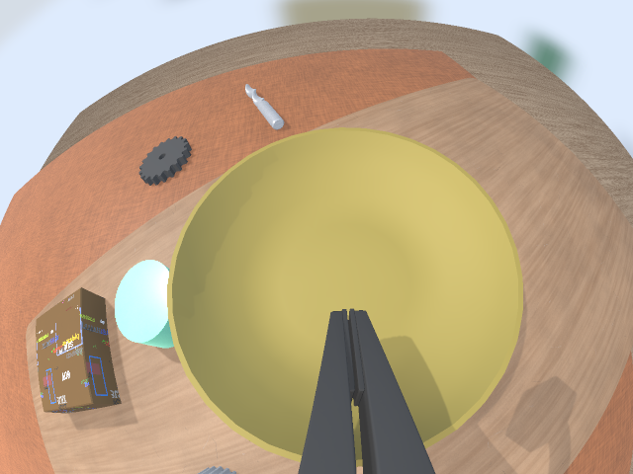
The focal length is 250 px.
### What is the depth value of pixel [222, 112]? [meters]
Depth: 0.225 m.

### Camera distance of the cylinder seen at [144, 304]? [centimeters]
It's roughly 10.7 cm from the lens.

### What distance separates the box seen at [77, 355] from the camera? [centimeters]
About 9.0 cm.

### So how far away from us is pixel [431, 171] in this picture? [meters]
0.125 m or so.

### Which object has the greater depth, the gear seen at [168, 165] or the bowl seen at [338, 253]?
I'd go with the gear.

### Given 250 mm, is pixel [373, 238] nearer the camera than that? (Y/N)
Y

